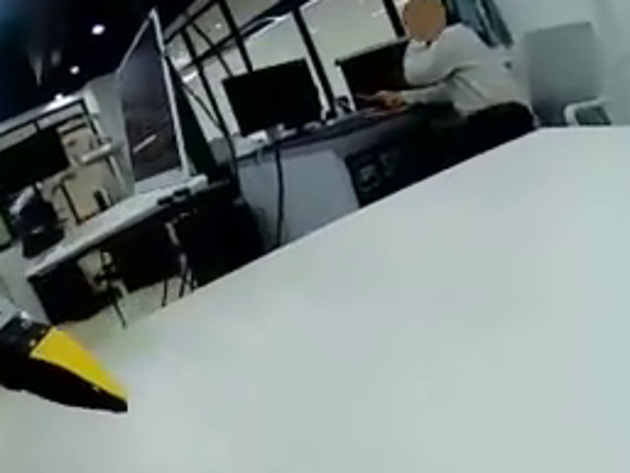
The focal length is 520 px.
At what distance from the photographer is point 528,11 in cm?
208.4

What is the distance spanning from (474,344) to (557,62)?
7.104ft

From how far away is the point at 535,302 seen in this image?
0.355 m

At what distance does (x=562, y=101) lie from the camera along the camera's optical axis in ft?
6.795

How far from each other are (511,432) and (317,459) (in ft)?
0.337

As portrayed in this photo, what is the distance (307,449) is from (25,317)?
162 mm

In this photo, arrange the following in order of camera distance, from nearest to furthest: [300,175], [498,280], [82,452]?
[82,452]
[498,280]
[300,175]

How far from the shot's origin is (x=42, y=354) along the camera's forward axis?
19.2 centimetres

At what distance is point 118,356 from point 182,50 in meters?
4.724

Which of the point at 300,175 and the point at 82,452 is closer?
the point at 82,452

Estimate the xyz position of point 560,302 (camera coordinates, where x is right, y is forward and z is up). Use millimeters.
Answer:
(178, 343, -36)

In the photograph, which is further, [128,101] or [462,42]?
[462,42]

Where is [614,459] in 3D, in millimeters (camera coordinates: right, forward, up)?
(143, 194, -86)

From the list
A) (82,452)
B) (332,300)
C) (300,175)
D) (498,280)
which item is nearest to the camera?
(82,452)

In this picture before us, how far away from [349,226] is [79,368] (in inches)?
20.84

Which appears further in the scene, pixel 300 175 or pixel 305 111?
pixel 305 111

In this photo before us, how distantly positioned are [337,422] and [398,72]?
3.011 meters

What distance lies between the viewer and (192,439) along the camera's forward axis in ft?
0.987

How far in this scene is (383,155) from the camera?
2.237 m

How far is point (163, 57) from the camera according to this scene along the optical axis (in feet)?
2.110

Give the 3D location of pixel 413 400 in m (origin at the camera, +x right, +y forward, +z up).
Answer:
(0.058, 0.282, -0.089)

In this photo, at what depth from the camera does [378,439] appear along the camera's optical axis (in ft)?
0.844

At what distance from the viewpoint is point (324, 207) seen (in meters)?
2.291
